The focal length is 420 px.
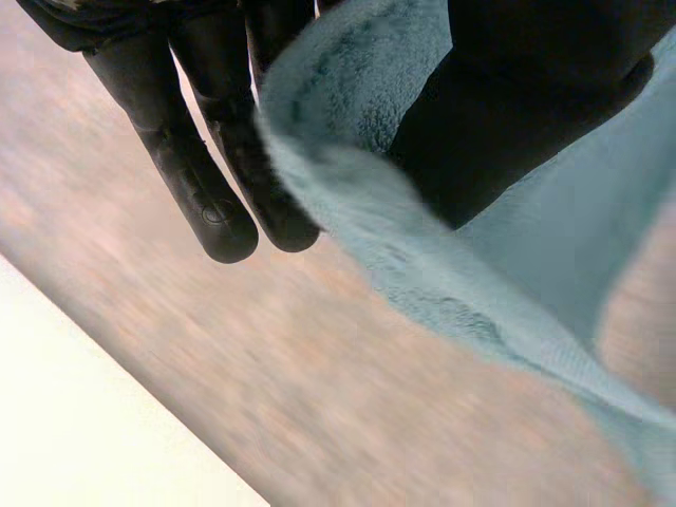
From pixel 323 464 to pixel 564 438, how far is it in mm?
281

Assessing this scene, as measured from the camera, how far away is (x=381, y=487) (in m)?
0.49

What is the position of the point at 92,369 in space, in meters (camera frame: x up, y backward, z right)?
(-0.154, -0.565, -0.339)

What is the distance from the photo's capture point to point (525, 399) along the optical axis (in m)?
0.48

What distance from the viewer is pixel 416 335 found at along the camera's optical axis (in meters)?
0.51

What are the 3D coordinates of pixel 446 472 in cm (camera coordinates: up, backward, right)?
(-25.2, -48.0, 12.5)

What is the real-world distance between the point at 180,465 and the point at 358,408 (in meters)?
0.24

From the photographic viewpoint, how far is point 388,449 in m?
0.49

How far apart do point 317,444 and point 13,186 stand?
0.60m

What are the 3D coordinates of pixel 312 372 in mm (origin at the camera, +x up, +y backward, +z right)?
(-145, -522, -34)

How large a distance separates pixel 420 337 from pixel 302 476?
0.22 m

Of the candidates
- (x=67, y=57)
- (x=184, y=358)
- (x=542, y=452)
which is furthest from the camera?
(x=67, y=57)

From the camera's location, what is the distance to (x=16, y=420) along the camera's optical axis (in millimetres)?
559

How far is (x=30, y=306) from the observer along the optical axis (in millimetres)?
591

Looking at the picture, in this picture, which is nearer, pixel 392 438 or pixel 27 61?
pixel 392 438

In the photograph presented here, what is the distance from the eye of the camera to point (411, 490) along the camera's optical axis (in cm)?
48.3

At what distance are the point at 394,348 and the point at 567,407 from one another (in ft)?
0.68

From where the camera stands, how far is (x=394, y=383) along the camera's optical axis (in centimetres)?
50.4

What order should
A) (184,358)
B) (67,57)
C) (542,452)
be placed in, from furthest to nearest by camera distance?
(67,57), (184,358), (542,452)

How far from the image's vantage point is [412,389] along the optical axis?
0.50 metres

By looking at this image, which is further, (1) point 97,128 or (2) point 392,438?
(1) point 97,128

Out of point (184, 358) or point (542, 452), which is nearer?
point (542, 452)

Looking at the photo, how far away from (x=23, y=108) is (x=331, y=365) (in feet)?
2.07
